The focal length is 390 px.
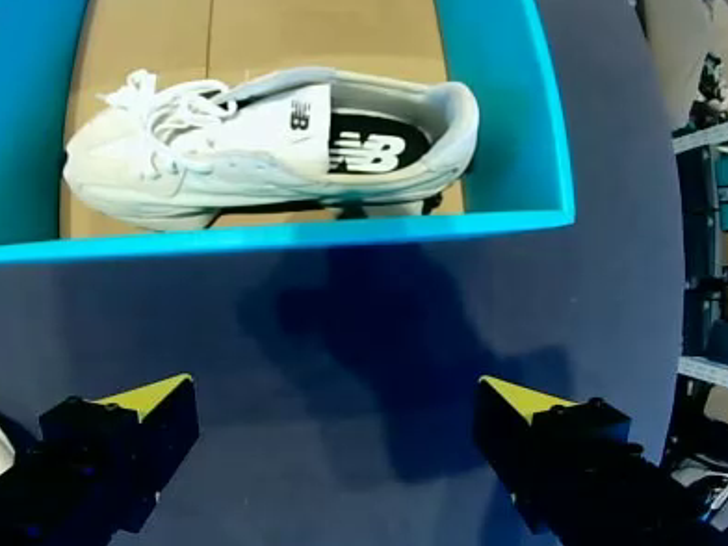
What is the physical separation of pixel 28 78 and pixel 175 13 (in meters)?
0.15

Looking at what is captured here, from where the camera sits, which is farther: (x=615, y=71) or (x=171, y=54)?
(x=615, y=71)

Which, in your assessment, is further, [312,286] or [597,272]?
[597,272]

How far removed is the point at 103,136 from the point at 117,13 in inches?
6.73

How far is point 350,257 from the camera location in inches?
12.12

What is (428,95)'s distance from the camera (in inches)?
8.41

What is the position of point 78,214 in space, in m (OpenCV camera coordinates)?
(-0.244, -0.046, 0.269)

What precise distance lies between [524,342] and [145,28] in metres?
0.46

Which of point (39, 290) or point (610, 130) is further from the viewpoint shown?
point (610, 130)

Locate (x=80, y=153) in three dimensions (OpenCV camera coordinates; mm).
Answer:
(-198, -81, 212)

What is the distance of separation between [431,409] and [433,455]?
0.160ft

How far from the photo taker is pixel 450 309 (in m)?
0.32

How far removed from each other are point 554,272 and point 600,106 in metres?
0.19

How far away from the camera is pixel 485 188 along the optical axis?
0.902 feet

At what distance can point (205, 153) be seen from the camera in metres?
0.19

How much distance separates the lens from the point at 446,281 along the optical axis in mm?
320

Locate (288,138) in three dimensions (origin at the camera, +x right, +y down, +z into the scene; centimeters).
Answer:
(-3.9, -7.1, 19.5)

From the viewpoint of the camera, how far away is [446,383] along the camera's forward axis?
32.5cm

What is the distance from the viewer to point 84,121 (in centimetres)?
26.4

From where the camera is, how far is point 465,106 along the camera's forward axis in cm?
18.6

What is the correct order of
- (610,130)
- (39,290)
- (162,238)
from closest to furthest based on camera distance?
(162,238) < (39,290) < (610,130)

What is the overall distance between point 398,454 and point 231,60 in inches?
14.65

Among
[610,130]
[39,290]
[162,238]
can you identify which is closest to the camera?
[162,238]
